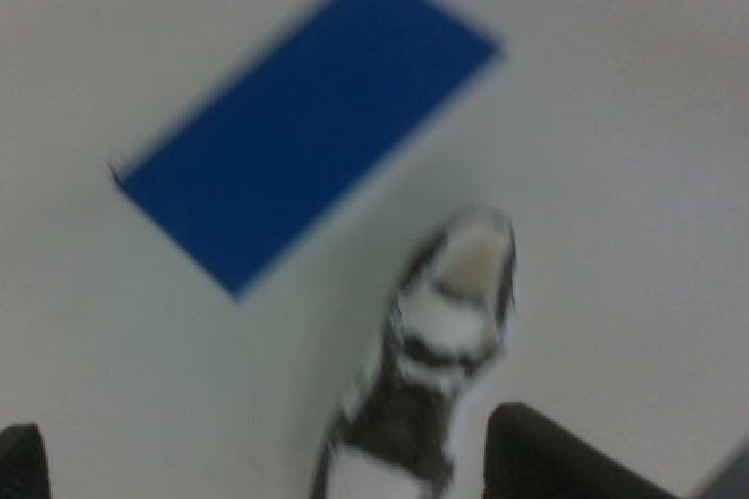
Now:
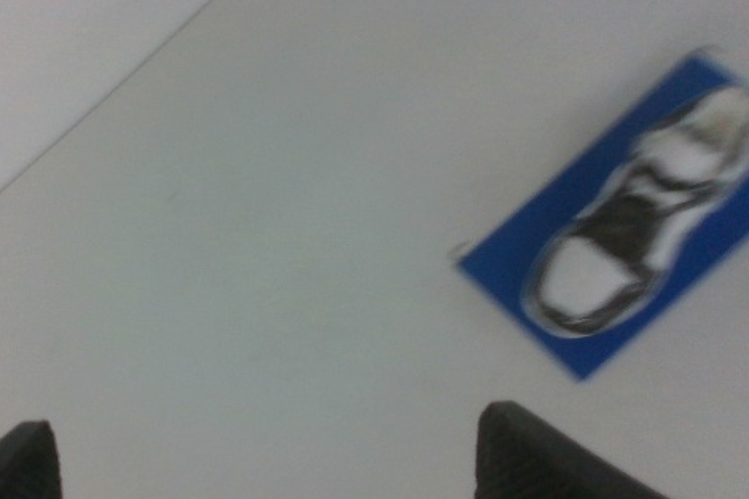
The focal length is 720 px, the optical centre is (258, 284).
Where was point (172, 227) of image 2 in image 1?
out of view
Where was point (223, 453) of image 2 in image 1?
out of view
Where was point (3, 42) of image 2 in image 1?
out of view
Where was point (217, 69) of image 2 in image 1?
out of view
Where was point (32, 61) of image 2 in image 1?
out of view
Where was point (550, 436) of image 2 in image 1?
on the gripper
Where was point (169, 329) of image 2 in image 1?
out of view
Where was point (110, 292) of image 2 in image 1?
out of view
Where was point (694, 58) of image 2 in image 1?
out of view
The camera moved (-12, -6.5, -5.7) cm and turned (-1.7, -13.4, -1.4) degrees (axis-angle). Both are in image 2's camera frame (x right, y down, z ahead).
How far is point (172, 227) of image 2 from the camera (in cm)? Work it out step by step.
Same point in image 1: out of view, so can't triangulate
Estimated depth ≈ 55.3 cm
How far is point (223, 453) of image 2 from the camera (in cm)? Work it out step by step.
Same point in image 1: out of view, so can't triangulate
Estimated depth ≈ 48.5 cm
